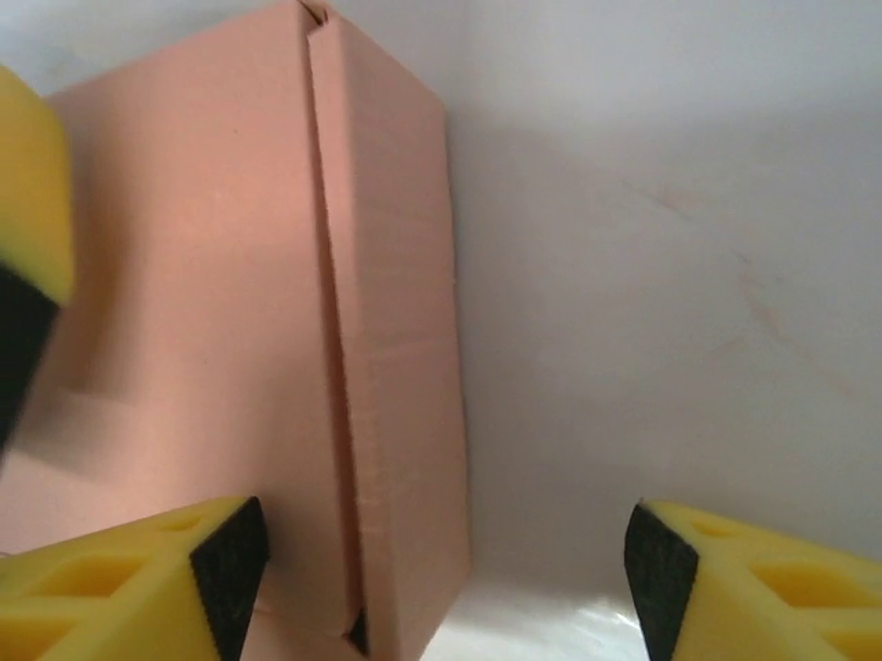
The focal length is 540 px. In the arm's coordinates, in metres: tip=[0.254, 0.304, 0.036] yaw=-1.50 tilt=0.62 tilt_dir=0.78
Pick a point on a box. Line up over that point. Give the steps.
Box: pixel (255, 340)
Spot straight below the gripper: (493, 486)
Gap right in the picture ~ -0.029 m
Gap up in the picture ~ 0.031 m
Picture right, in the arm's axes = (cos(yaw), sin(yaw)) = (cos(-1.50), sin(-1.50)) = (0.071, -0.997)
Picture up, in the arm's axes = (-sin(yaw), cos(yaw)) = (0.997, 0.071)
Move = gap right * picture right + gap up * picture up = -0.029 * (0.071, -0.997) + 0.031 * (0.997, 0.071) = (0.029, 0.031) m
Target = tip + move = (0.254, 0.304) + (0.029, 0.031) = (0.283, 0.335) m
Distance to move = sqrt(0.029**2 + 0.031**2) = 0.042 m
Lined up already (within 0.02 m)? 0.042 >= 0.02, so no
